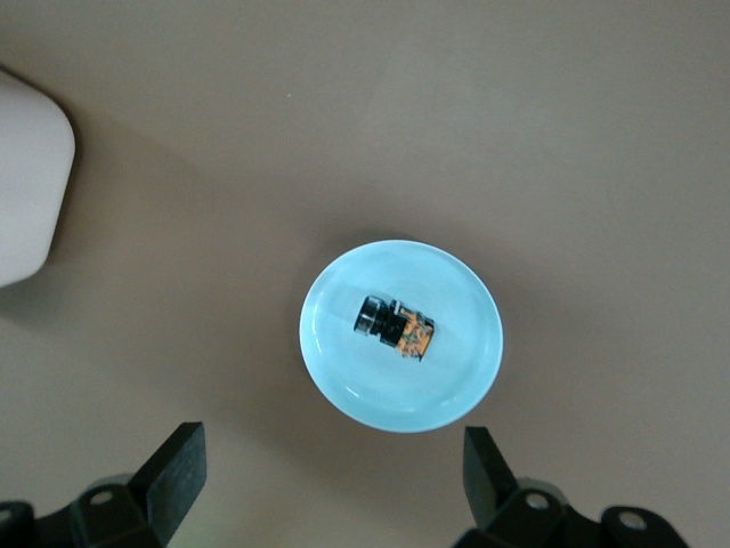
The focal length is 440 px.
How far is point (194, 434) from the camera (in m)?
0.140
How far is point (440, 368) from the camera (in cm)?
41.6
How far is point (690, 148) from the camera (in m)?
0.347
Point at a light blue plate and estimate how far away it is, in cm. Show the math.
Position in the image: (394, 393)
Edges: (300, 336), (502, 336)
Size in the image = 502 − 300 = 202 px
Actual size ≈ 18.5 cm
Depth = focal length × actual size / size in the image = 440 × 18.5 / 202 = 40.3 cm
